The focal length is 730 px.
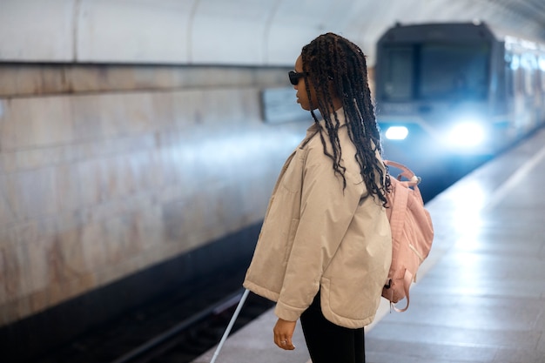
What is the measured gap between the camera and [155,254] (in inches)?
379

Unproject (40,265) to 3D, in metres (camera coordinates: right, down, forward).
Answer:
(-2.44, 0.89, 7.68)

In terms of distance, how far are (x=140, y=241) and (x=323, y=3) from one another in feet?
20.9

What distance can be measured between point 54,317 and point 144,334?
3.31 feet

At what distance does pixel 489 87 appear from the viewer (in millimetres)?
11828

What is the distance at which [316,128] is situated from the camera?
236 centimetres

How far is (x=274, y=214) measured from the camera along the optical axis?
7.71 feet

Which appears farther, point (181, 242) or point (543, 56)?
point (543, 56)

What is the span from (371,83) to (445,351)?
14094 mm

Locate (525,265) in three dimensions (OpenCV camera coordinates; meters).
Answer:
(1.95, 0.64, 5.64)

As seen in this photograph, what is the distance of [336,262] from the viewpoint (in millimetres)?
2307

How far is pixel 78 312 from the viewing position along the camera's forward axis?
8.10 metres

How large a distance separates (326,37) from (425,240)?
0.82 metres

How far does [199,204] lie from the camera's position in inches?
420

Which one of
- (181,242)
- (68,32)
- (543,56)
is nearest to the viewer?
(68,32)

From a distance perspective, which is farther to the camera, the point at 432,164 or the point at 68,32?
the point at 432,164

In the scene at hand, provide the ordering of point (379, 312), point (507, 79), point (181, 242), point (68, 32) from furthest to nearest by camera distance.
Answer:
point (507, 79) > point (181, 242) > point (68, 32) > point (379, 312)

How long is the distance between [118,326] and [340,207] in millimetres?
6634

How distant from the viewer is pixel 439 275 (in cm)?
543

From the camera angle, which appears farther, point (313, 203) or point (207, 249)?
point (207, 249)

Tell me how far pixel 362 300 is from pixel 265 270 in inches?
12.8

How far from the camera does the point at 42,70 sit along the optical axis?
7.91 meters

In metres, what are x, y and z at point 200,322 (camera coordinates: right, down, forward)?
(-0.83, 1.64, 8.48)
